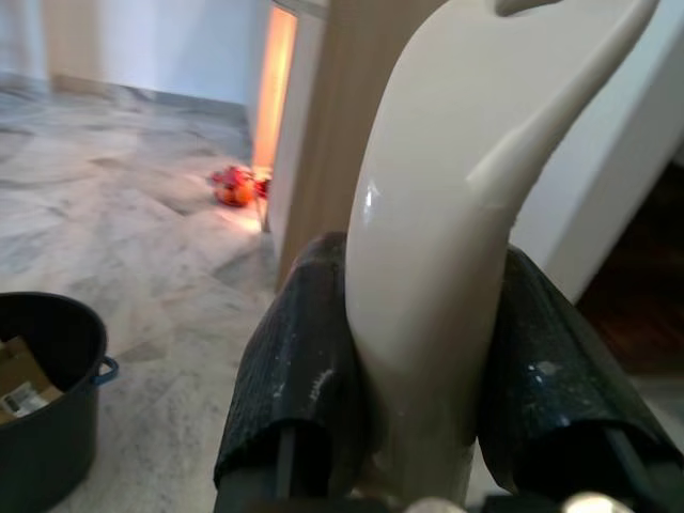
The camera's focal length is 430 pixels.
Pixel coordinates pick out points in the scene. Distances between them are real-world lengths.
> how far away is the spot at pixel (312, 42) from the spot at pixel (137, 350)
~86.9cm.
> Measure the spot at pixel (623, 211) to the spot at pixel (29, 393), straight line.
~118.9cm.
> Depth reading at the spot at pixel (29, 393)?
~79.3cm.
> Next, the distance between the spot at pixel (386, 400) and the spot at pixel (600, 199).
~92.9cm.
